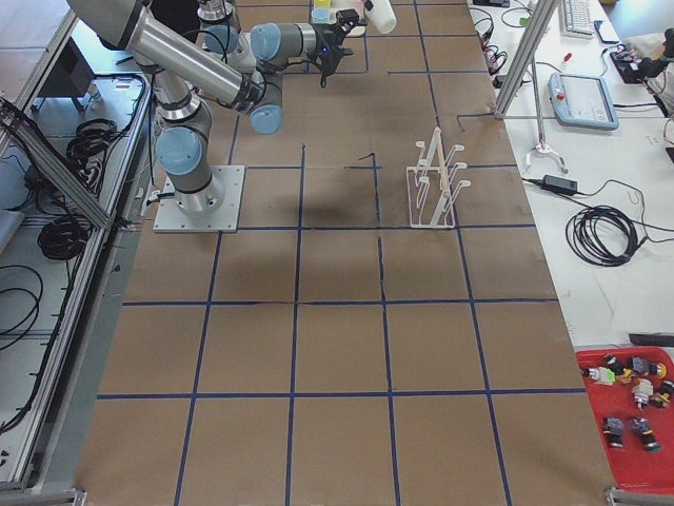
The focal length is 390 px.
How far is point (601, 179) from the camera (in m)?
1.350
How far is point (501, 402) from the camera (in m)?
0.927
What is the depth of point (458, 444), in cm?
88.6
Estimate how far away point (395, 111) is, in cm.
142.0
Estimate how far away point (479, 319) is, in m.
1.029
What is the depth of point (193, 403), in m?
0.933
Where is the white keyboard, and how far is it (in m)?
(576, 19), 1.762 m
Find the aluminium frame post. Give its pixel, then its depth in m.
(538, 18), 1.104 m
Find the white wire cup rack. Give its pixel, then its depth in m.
(437, 202), 1.073 m
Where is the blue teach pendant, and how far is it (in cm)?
(578, 100), 151.3 cm
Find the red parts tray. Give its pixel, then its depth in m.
(637, 443), 0.940 m
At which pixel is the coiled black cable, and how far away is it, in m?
(600, 235), 1.216 m
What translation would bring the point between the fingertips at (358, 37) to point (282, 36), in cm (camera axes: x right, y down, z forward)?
-18.8, 9.4, -17.8
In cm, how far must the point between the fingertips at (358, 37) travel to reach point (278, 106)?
36.0
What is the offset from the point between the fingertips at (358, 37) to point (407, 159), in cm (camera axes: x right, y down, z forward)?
17.5, 29.4, 21.6
